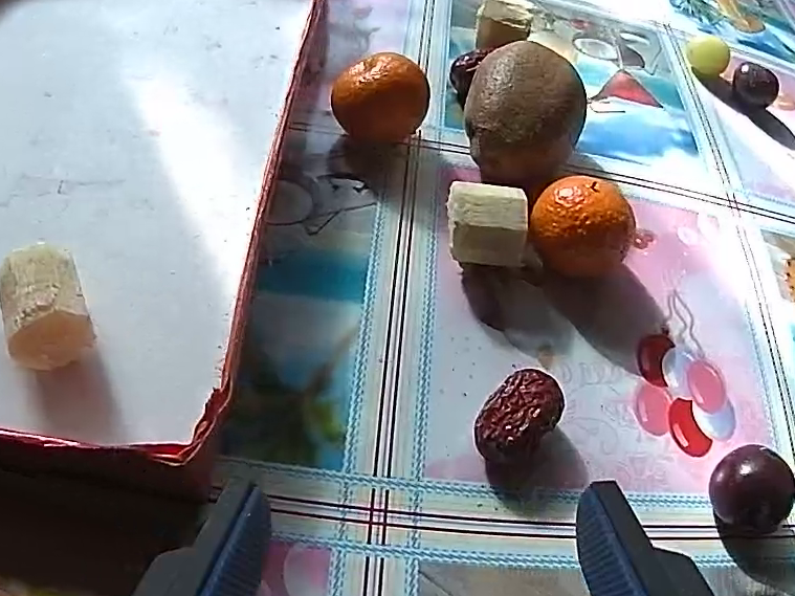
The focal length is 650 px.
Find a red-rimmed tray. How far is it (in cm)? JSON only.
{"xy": [95, 87], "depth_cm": 23.2}
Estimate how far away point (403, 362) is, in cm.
19.1
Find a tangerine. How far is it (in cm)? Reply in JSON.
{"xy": [578, 219], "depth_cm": 19.5}
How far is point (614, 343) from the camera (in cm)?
20.7
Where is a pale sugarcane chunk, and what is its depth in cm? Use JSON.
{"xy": [43, 309], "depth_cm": 14.7}
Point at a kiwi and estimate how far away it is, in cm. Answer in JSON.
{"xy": [526, 101], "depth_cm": 21.5}
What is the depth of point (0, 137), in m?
0.211
